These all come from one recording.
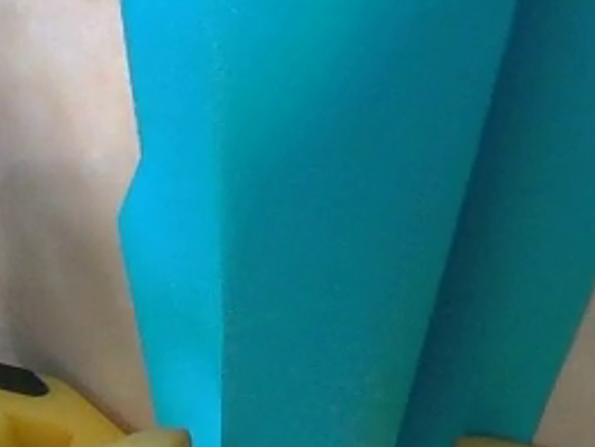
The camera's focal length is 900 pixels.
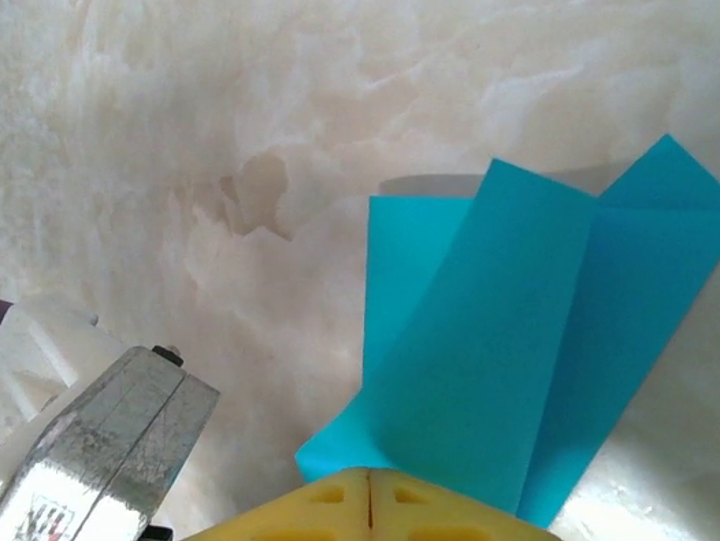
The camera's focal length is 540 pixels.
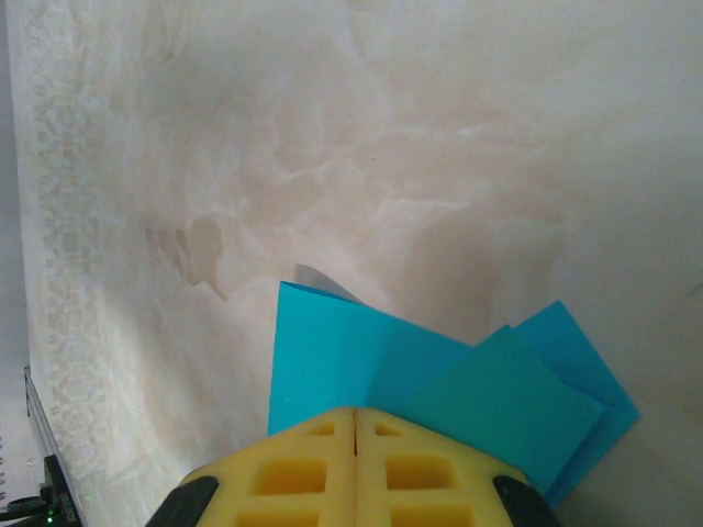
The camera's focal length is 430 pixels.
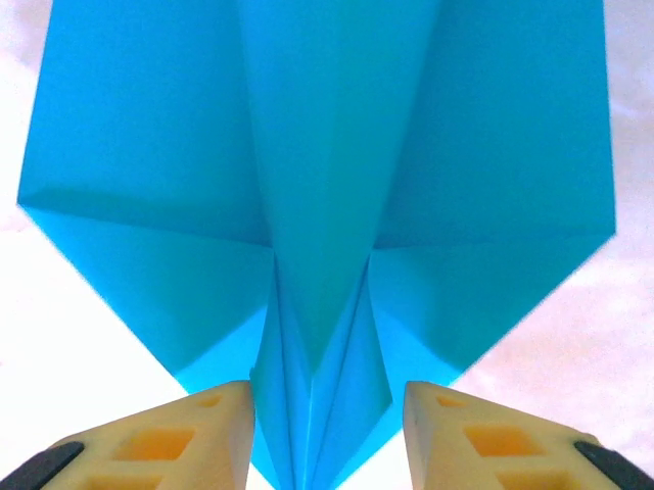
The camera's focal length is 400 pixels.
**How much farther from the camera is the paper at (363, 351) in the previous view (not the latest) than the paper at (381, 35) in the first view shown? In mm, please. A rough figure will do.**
28 millimetres

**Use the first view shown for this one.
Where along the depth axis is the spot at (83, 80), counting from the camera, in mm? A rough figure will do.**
About 120 millimetres

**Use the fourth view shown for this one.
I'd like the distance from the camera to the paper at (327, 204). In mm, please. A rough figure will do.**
About 95 millimetres

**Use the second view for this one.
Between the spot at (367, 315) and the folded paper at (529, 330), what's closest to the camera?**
The folded paper at (529, 330)

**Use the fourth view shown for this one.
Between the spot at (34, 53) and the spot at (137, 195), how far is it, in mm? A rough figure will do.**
About 52 millimetres

